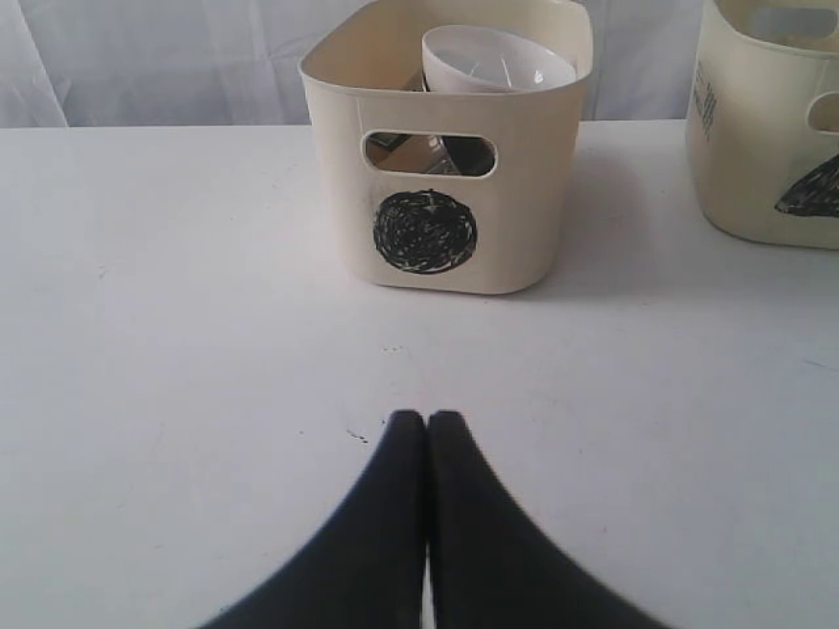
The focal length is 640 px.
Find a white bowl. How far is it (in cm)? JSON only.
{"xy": [467, 59], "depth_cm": 48.0}
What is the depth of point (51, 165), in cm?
64.0
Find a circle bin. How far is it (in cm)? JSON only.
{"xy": [417, 229], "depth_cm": 40.6}
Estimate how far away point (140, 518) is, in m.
0.299
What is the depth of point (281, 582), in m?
0.067
